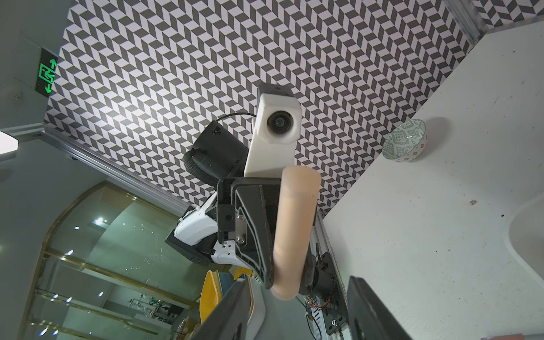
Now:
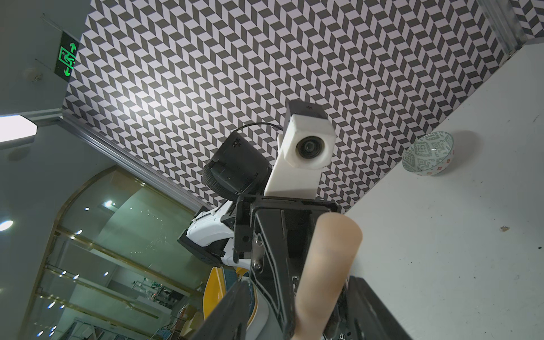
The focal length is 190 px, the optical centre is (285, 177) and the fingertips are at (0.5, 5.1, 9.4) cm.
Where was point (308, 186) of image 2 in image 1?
[284, 164]
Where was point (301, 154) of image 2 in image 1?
[273, 130]
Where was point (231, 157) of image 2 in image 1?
[211, 144]
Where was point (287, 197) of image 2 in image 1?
[266, 177]
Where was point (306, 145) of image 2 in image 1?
[276, 121]
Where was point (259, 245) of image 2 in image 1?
[241, 220]
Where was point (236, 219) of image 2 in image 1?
[218, 201]
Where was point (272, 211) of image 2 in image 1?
[251, 187]
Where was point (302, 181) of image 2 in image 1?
[278, 159]
